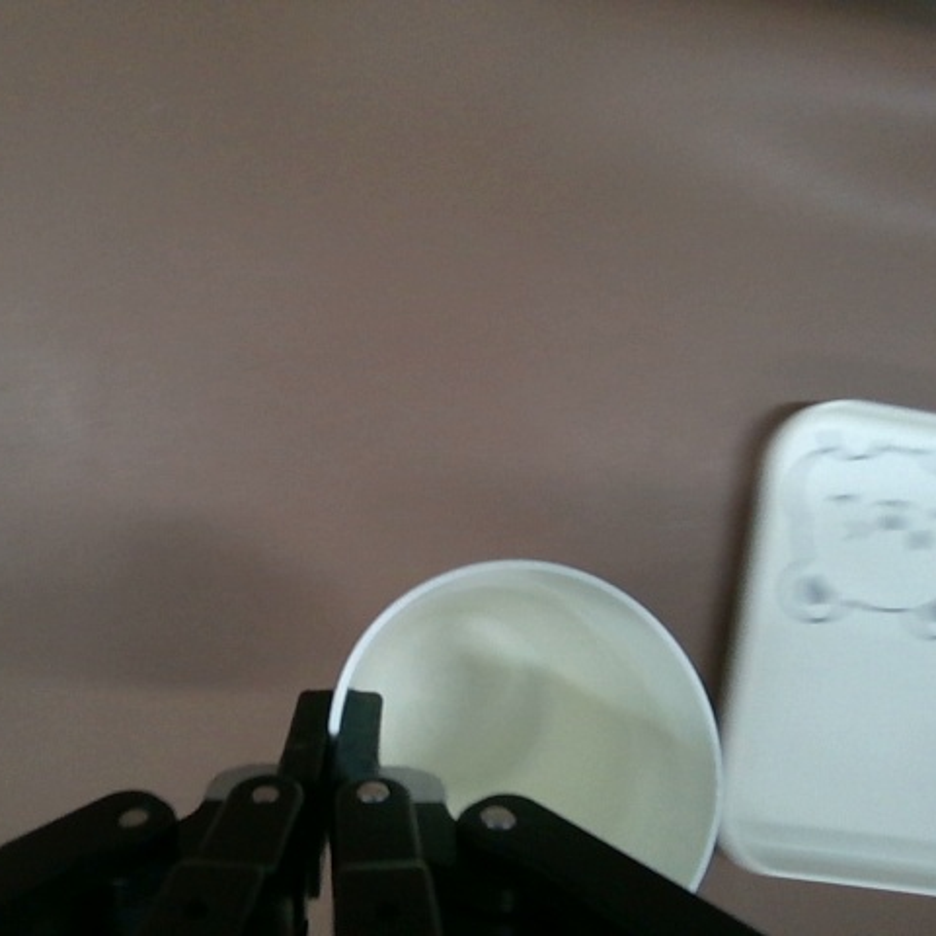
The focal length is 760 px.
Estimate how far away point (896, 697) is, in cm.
35.5
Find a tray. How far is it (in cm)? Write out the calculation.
Position in the image: (876, 644)
Edges: (860, 886), (867, 402)
Apparent size = √((867 − 860)² + (886 − 402)²) = 484 px
Physical size ≈ 22.8 cm
Distance from the camera = focal length × physical size ÷ apparent size = 760 × 22.8 ÷ 484 = 35.8 cm
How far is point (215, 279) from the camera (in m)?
0.34
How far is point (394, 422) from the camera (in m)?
0.34
